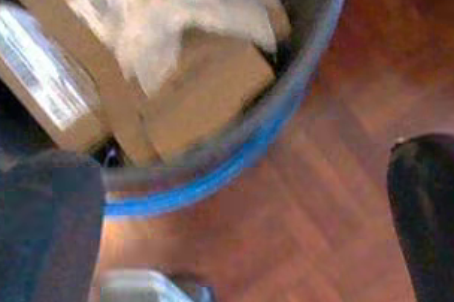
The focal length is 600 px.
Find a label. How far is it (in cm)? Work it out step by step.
Pixel: (23, 47)
Edges: (18, 80), (54, 51)
Size in the image = √((54 − 18)² + (80 − 51)²) = 46 px
True size ≈ 3.6 cm
Depth = focal length × true size / size in the image = 600 × 3.6 / 46 = 47.0 cm
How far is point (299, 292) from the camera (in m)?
0.615
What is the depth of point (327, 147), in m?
0.619
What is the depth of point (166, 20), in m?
0.456
